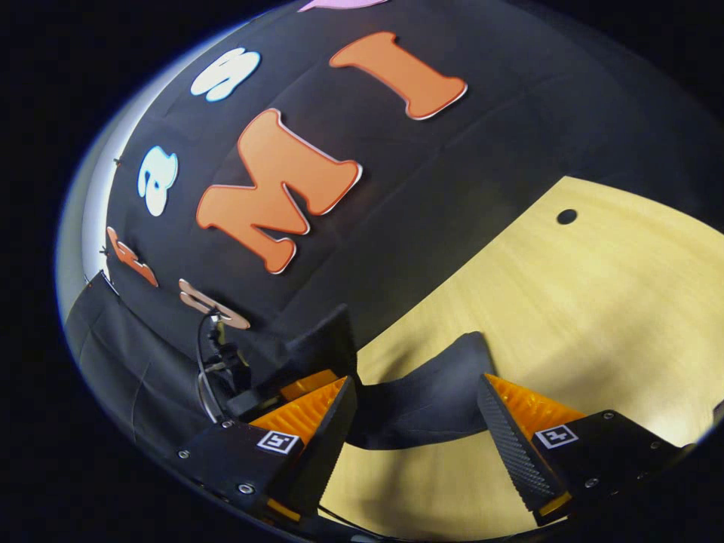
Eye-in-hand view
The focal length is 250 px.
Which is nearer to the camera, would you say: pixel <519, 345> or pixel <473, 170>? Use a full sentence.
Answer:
Weighing pixel <519, 345> against pixel <473, 170> for camera distance, the nearer is pixel <519, 345>.
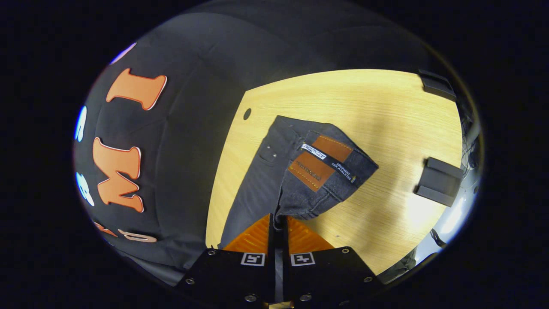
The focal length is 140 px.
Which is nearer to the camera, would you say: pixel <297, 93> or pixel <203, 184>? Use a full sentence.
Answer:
Weighing pixel <297, 93> against pixel <203, 184> for camera distance, the nearer is pixel <297, 93>.
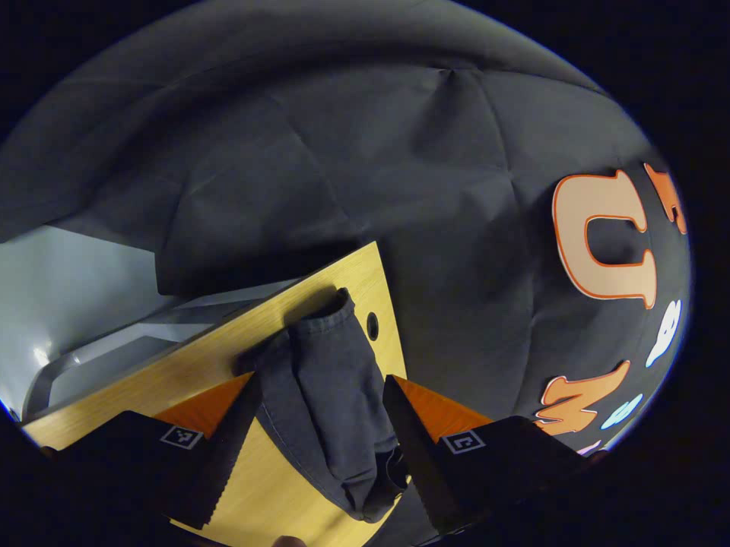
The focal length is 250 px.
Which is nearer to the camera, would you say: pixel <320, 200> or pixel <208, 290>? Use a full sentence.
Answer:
Weighing pixel <320, 200> against pixel <208, 290> for camera distance, the nearer is pixel <320, 200>.
